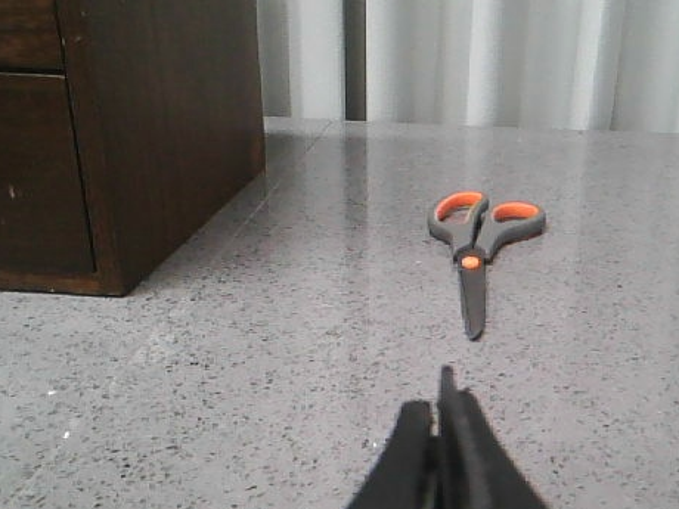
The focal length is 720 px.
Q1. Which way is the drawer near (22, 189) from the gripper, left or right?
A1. Left

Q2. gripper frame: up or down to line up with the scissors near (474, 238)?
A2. Down

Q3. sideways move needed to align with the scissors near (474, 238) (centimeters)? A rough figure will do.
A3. Right 2 cm

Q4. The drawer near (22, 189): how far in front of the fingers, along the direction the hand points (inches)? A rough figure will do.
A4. 10 in

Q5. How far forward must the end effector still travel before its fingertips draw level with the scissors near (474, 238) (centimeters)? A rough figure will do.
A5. 34 cm

